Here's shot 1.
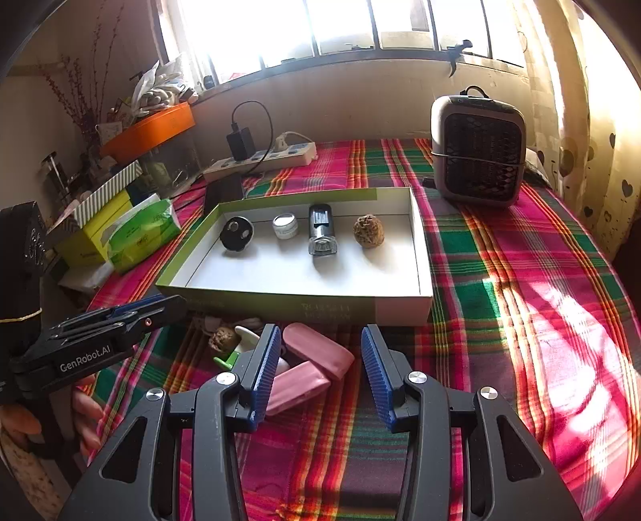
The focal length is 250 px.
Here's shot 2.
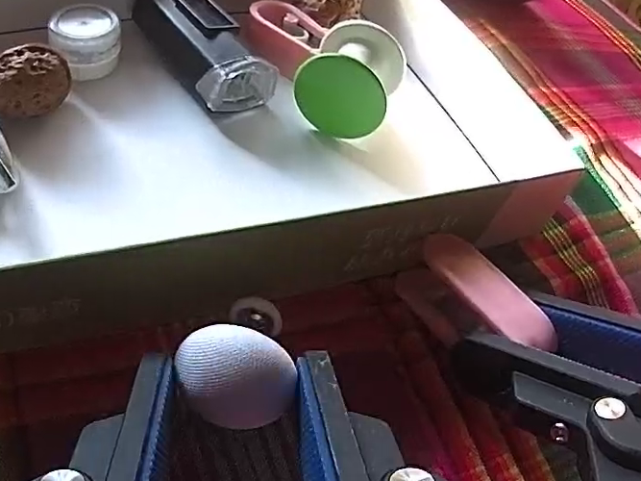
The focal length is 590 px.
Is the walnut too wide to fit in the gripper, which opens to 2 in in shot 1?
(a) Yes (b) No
b
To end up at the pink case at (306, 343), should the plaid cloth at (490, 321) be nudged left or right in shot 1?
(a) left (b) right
a
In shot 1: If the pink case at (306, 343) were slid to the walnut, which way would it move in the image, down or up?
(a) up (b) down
a
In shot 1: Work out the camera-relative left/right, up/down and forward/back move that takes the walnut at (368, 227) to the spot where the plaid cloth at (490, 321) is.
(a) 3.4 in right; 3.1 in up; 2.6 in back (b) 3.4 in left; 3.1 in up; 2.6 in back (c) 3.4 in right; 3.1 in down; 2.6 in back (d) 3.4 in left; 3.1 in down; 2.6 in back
c
